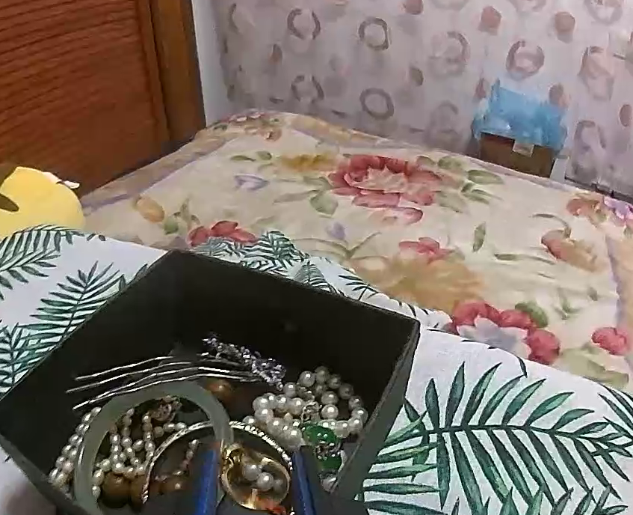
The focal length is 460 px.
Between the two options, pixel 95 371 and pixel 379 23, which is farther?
pixel 379 23

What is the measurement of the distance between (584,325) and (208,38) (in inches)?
80.94

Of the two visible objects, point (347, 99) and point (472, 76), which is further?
point (347, 99)

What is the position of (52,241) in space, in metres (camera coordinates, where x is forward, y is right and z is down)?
(0.349, -0.223, -0.022)

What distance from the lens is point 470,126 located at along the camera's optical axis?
1871 millimetres

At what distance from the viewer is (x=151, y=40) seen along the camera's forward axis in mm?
1153

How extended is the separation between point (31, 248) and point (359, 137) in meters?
1.12

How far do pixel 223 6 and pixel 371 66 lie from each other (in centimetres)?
77.0

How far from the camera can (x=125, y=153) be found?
3.870 ft

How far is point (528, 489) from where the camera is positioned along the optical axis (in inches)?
6.76

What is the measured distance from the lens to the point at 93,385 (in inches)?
7.37

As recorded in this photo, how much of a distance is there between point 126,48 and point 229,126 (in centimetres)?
38.8

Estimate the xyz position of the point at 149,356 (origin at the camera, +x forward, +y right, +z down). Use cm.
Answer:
(22.0, -8.5, 4.9)

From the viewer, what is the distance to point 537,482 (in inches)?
6.87

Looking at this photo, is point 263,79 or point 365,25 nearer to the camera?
point 365,25

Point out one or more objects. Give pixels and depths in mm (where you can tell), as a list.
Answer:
- black jewelry box (137,321): 208 mm
- pearl strands (317,404)
- palm-print desk (555,479): 175 mm

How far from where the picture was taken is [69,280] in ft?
1.00

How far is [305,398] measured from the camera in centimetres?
19.8
